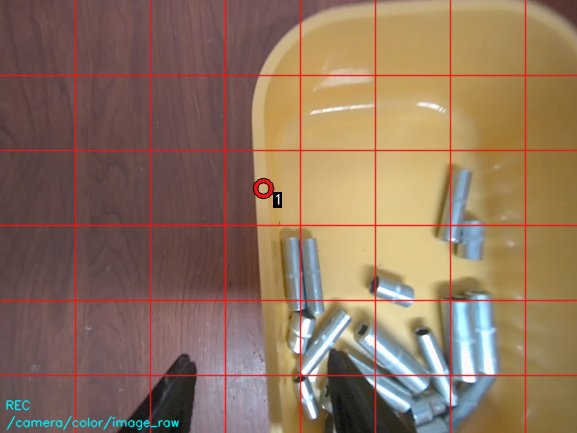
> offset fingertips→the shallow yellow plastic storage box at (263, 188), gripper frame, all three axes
0.001 m to the left, then 0.049 m up, then 0.044 m forward
